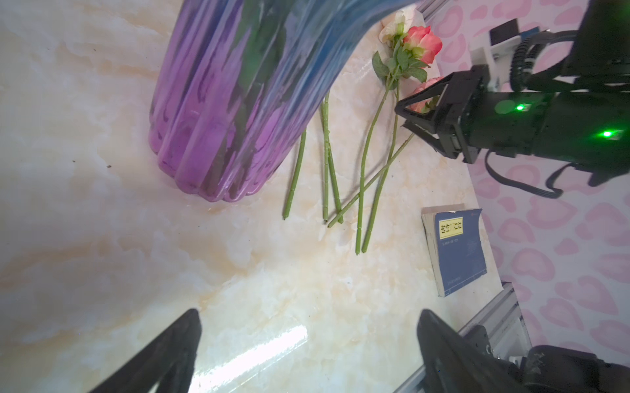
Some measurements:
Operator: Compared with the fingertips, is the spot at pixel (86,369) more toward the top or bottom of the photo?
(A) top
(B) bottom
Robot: B
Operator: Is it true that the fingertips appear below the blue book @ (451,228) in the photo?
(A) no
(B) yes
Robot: B
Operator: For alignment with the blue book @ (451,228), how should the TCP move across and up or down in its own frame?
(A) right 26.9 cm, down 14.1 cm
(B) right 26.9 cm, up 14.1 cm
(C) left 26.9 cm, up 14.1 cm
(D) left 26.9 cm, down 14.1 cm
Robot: A
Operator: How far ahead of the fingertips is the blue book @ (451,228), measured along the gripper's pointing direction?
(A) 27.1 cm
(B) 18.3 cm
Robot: A
